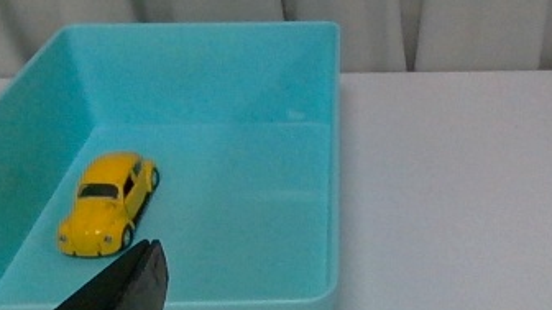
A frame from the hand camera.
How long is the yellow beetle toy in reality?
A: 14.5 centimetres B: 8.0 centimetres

B

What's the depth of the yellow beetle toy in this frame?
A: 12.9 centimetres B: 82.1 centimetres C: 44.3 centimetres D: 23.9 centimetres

C

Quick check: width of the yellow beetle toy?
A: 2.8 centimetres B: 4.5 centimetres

B

